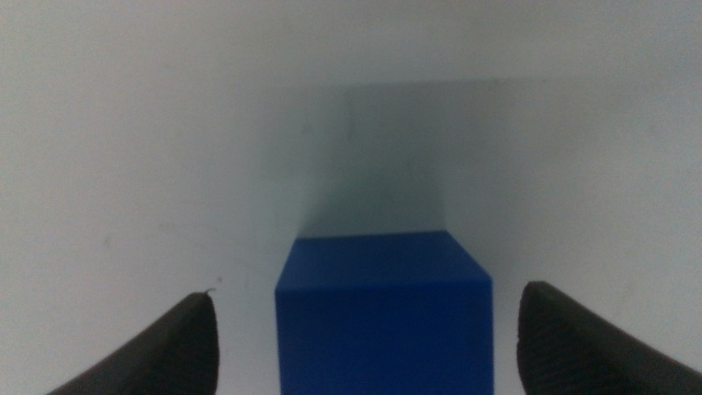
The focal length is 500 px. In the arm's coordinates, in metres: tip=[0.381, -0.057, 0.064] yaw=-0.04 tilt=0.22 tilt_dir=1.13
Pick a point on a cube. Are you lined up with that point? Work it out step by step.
Cube: pixel (383, 313)
Going straight down, the gripper lands at: (367, 327)
Error right in the image ~ 0.004 m
Error up in the image ~ 0.004 m
Image right, in the arm's axes = (cos(yaw), sin(yaw)) = (cos(-0.04), sin(-0.04)) = (0.999, -0.040)
Image up, in the arm's axes = (-sin(yaw), cos(yaw)) = (0.040, 0.999)
Move = error right * image right + error up * image up = 0.004 * (0.999, -0.040) + 0.004 * (0.040, 0.999) = (0.004, 0.004) m
New position = tip + move = (0.381, -0.057) + (0.004, 0.004) = (0.385, -0.053) m
Length of the move = sqrt(0.004**2 + 0.004**2) = 0.006 m
Lined up (within 0.02 m)? 0.006 < 0.02, so yes
